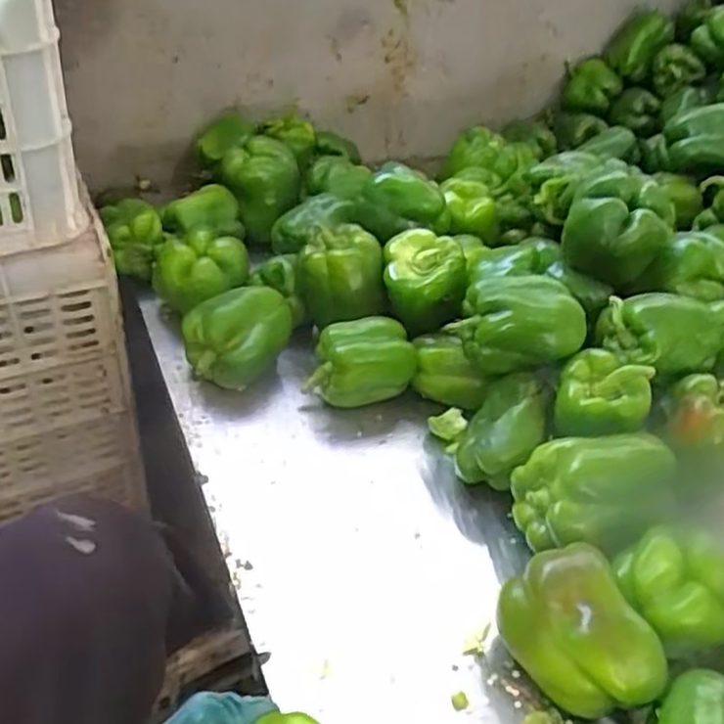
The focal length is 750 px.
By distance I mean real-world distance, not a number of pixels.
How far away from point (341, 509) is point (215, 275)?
0.947 ft

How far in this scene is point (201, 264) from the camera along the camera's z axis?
75.7 cm

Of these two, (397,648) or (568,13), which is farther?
(568,13)

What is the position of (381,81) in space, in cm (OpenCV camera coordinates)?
(2.8, -41.4, 111.1)

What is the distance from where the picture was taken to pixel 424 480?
26.05 inches

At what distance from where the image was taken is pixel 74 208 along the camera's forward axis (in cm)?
68.2

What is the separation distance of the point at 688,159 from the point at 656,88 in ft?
0.651

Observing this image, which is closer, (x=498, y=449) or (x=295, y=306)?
(x=498, y=449)

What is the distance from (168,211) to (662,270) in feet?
1.751

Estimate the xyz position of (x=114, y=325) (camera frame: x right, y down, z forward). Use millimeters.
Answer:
(-253, -38, 769)

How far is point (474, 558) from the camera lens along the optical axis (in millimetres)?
610

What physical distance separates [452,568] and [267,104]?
2.404 feet

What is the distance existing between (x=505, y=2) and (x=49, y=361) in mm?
809

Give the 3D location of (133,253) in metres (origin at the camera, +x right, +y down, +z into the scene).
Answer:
(-0.245, -0.116, 0.807)

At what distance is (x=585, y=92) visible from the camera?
1.166m

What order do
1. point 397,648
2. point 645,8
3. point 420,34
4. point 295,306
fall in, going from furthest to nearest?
1. point 645,8
2. point 420,34
3. point 295,306
4. point 397,648

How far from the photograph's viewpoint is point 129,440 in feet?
2.800

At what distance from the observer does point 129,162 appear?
3.242 ft

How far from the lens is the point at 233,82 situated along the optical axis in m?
1.008

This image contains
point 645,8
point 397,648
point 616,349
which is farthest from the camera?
point 645,8

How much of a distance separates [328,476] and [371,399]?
0.096 metres

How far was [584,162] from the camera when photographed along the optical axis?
84.7 centimetres

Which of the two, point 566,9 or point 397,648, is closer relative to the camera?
point 397,648
